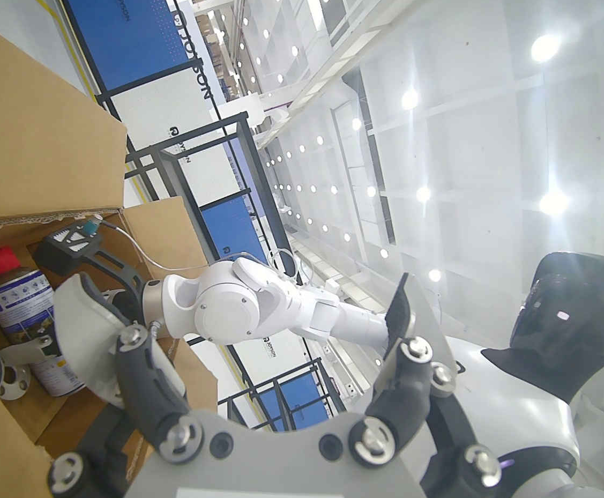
Estimate the distance from the camera to the spot at <135, 52>. Roughly 2.33m.
Estimate the distance from the camera to the spot at <188, 126>. Roughly 2.65m.
Estimate the distance from the camera to the spot at <504, 248>. Roughly 4.60m.
